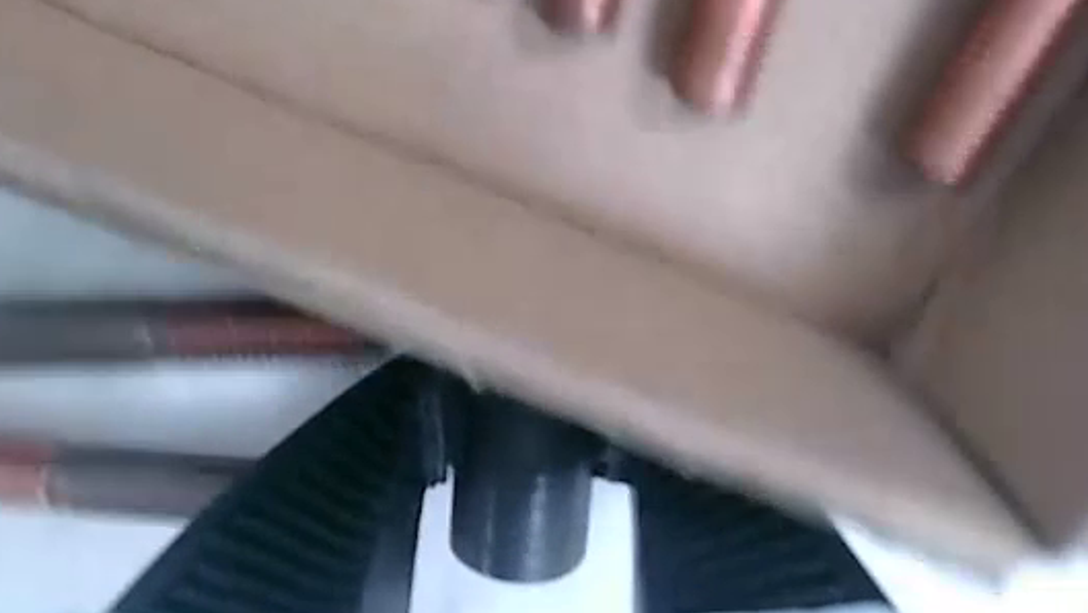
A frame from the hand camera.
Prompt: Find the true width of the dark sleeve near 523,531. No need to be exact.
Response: Approximately 2 cm.

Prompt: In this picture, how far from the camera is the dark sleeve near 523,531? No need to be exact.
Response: It's 12 cm away.

